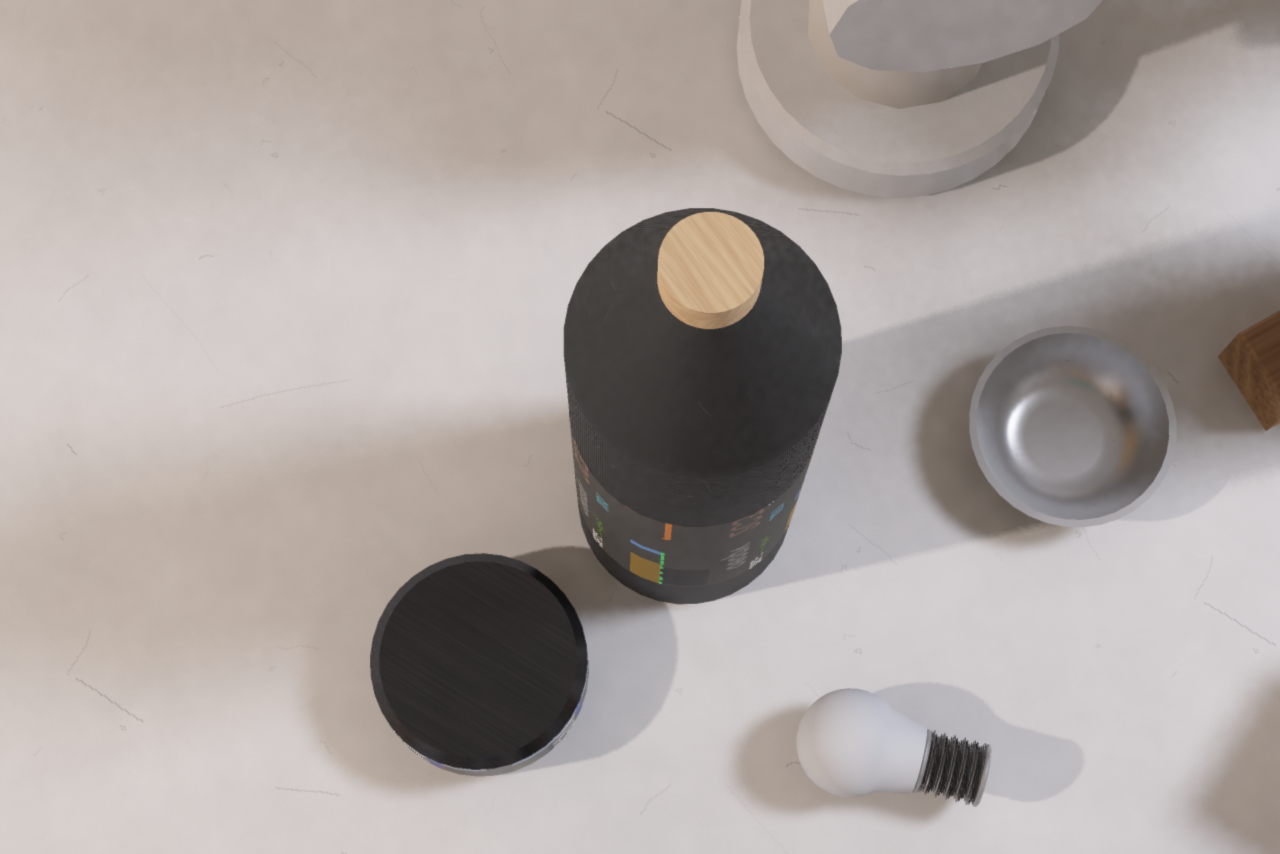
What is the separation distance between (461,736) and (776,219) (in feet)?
0.848

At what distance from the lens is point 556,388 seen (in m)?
0.978

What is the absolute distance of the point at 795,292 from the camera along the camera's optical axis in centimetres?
71.3

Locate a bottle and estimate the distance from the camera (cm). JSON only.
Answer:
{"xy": [696, 398], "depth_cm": 70.4}

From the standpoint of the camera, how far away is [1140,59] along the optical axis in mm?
1015

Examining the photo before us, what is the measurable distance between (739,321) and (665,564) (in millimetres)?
216

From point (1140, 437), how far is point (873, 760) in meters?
0.180

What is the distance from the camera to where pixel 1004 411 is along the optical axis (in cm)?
96.9

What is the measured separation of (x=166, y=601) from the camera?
37.59 inches

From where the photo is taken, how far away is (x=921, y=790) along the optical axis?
93.8 centimetres

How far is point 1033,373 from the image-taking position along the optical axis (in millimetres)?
971

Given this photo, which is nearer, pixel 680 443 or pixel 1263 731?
pixel 680 443

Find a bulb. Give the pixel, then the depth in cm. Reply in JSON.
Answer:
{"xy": [885, 751], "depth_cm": 90.4}

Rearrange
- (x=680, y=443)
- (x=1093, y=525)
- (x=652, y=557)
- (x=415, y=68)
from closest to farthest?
(x=680, y=443) < (x=652, y=557) < (x=1093, y=525) < (x=415, y=68)

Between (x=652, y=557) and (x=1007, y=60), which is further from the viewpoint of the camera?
(x=1007, y=60)

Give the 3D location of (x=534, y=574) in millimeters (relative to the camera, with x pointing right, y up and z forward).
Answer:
(-41, -58, 924)

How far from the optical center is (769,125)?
99.0 centimetres

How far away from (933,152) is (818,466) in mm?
137

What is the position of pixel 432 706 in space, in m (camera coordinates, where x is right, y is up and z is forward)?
(-0.080, -0.108, 0.910)
